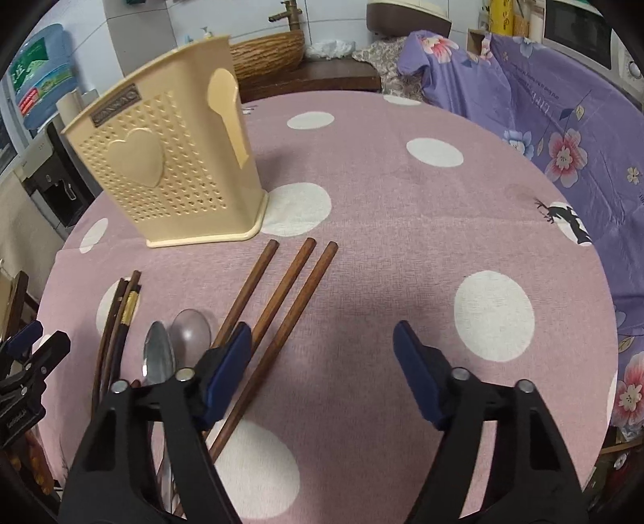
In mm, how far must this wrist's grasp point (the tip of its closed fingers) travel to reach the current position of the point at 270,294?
54

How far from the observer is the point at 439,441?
0.098 m

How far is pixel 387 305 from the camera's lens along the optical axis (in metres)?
0.152

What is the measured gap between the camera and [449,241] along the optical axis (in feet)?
0.575

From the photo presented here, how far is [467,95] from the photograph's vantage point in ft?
1.437

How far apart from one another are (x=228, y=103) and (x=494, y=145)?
0.338 metres

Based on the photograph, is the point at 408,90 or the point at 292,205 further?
the point at 408,90

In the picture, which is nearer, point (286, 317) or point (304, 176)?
point (286, 317)

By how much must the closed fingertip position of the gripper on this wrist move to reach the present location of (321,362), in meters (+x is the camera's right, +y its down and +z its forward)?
(-0.002, 0.023, 0.007)

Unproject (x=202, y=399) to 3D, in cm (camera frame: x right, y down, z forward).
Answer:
(-3.9, 4.4, 6.3)

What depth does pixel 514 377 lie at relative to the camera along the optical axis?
0.108 m

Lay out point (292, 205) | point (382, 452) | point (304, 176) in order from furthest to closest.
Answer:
point (304, 176) → point (292, 205) → point (382, 452)

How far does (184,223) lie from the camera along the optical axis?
0.187m

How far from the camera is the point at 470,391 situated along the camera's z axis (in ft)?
0.200

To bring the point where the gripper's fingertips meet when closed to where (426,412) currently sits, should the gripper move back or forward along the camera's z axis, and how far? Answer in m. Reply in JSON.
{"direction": "back", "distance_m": 0.063}

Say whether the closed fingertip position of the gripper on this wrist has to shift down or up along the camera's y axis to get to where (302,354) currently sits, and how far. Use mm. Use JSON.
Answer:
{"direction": "down", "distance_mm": 19}

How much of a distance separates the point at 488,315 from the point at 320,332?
0.372ft

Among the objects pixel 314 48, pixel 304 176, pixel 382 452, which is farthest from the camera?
pixel 314 48

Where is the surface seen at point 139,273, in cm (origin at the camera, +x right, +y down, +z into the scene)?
(-17.6, 1.3, 19.0)

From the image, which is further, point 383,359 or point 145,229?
point 145,229

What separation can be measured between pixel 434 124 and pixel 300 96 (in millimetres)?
271

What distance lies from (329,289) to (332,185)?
110 mm

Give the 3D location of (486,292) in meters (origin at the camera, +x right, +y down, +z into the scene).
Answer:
(0.116, 0.023, 0.146)

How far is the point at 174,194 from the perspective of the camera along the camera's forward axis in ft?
0.518

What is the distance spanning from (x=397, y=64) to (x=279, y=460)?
0.728m

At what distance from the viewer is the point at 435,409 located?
0.062 m

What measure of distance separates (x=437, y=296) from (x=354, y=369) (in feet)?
0.238
